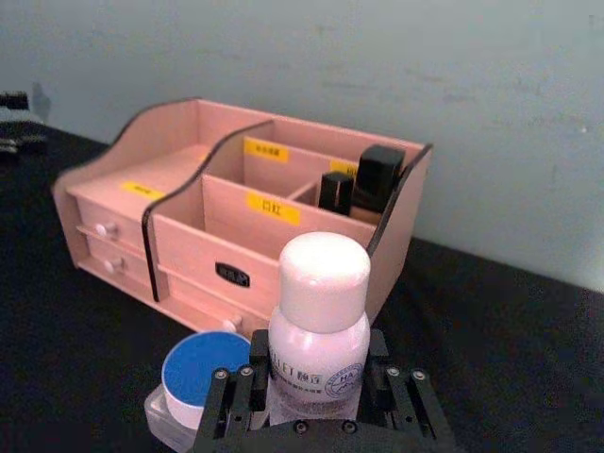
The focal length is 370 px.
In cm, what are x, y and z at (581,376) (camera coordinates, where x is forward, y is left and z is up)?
(28.7, -22.0, -11.6)

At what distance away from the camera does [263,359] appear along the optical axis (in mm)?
146

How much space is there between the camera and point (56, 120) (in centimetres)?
74.6

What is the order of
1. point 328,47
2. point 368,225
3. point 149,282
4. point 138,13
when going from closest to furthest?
point 368,225, point 149,282, point 328,47, point 138,13

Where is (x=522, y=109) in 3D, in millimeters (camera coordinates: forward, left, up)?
(363, -220, 115)

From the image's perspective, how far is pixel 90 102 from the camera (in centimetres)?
67.3

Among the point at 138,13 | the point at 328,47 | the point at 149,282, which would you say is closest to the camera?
the point at 149,282

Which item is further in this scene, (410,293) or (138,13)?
(138,13)

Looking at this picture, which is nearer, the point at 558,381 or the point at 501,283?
the point at 558,381

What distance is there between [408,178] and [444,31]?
199 mm

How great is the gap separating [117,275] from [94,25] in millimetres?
465

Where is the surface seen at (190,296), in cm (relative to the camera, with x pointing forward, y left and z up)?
(31.1, 9.2, -5.9)

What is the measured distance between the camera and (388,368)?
141 mm

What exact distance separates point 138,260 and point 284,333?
230mm

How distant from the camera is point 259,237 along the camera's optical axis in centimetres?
31.3

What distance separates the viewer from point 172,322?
310 mm

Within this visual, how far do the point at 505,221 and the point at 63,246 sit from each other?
483mm

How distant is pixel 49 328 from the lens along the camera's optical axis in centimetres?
29.5

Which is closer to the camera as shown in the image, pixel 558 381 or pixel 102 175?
pixel 558 381

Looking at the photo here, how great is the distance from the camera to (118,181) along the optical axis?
34.8 centimetres

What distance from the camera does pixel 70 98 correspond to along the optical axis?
69.6cm

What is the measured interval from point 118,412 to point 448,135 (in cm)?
39.5

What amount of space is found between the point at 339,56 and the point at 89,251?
34.2 centimetres
